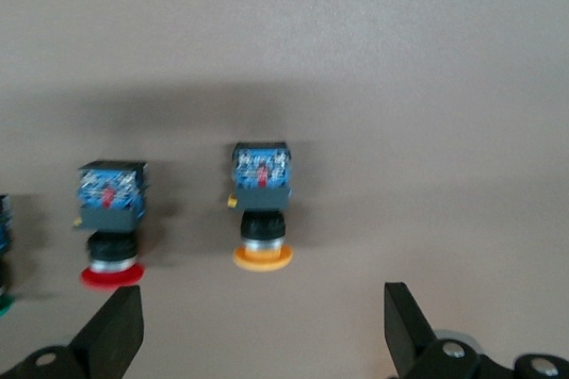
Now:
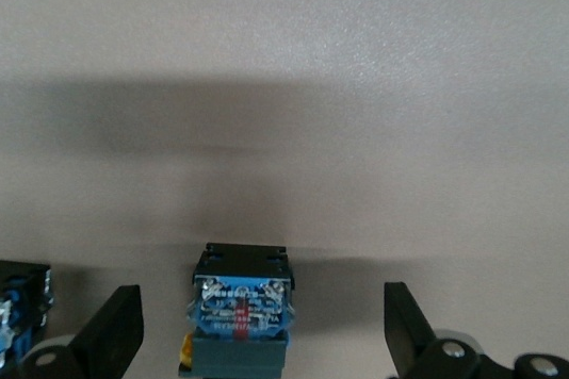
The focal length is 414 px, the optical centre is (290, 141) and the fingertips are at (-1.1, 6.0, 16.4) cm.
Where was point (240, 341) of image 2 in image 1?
[262, 188]
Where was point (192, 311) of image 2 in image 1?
[233, 173]
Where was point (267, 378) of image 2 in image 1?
[280, 207]
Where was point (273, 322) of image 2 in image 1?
[279, 176]
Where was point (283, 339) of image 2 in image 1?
[286, 187]
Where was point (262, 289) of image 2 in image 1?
[272, 157]
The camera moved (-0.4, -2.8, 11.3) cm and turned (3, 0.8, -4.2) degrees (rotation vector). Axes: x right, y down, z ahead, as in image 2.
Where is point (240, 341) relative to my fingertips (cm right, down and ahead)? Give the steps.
Match in image 1: (262, 188)
Lens distortion: small
With the camera's turn undone = (262, 188) rotated by (-3, -0.8, 4.2) degrees = (252, 208)
Shift in y = 208 - 341 = -133 px
Pixels from centre = 208 - 141 = 67 px
Depth = (focal length * move down - pixels from centre * move ahead) / shift = (414 * (-2.8) - 67 * 11.3) / (-133) = (-1159.2 - 757.1) / (-133) = -1916.3 / (-133) = 14.4 cm
Right of the camera = (x - centre x) * depth / focal length = (240 - 290) * 14.4 / 414 = -1.7 cm
Down from the camera = (y - centre y) * depth / focal length = (341 - 141) * 14.4 / 414 = 7.0 cm
Offset = (right, down, depth) - fingertips = (-1.7, 7.0, 14.4) - (-1.1, 6.0, 16.4) = (-0.6, 1.0, -2.0) cm
If I closed now, would that point be between the fingertips? yes
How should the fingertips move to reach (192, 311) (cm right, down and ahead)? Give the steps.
Match in image 1: (233, 173)
Lens distortion: small
With the camera's turn undone = (233, 173) rotated by (-3, -0.8, 4.2) degrees = (224, 190)
Shift in y = 190 - 311 = -121 px
Pixels from centre = 190 - 141 = 49 px
Depth = (focal length * move down - pixels from centre * move ahead) / shift = (414 * (-2.8) - 49 * 11.3) / (-121) = (-1159.2 - 553.7) / (-121) = -1712.9 / (-121) = 14.2 cm
Right of the camera = (x - centre x) * depth / focal length = (192 - 290) * 14.2 / 414 = -3.4 cm
Down from the camera = (y - centre y) * depth / focal length = (311 - 141) * 14.2 / 414 = 5.8 cm
Offset = (right, down, depth) - fingertips = (-3.4, 5.8, 14.2) - (-1.1, 6.0, 16.4) = (-2.3, -0.2, -2.2) cm
If I closed now, would that point be between the fingertips? maybe
